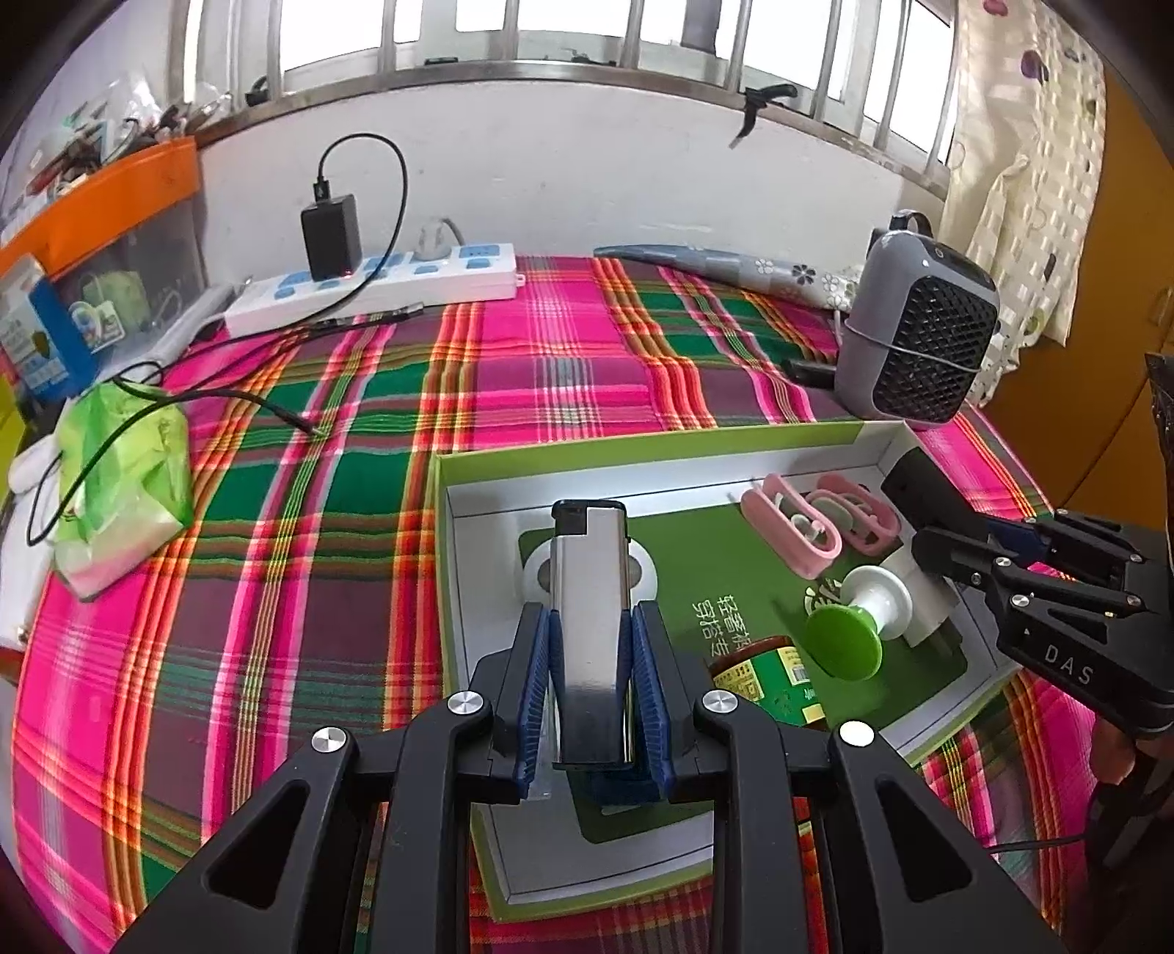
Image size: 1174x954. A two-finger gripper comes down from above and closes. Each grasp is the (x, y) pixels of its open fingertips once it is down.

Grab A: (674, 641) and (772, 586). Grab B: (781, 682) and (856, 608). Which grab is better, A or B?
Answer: B

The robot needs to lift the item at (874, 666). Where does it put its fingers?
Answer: [[795, 578], [864, 735]]

